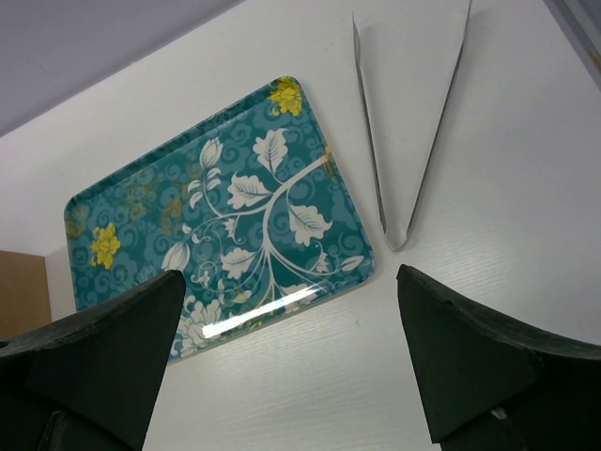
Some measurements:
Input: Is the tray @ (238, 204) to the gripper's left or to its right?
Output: Left, that's it.
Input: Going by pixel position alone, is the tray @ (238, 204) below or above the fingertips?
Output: The tray @ (238, 204) appears above the fingertips in the picture.
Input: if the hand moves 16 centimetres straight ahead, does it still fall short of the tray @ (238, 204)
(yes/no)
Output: yes
